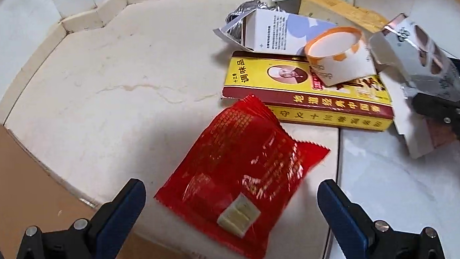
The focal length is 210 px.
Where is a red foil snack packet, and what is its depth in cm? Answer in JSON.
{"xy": [243, 174], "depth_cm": 12.2}
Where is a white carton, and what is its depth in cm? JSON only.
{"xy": [283, 33], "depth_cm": 14.8}
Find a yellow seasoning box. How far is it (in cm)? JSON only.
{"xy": [304, 97], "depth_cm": 14.1}
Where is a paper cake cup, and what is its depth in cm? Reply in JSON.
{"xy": [337, 54], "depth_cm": 12.0}
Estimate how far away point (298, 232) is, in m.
0.119
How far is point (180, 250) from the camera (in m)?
0.119
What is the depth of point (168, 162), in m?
0.157
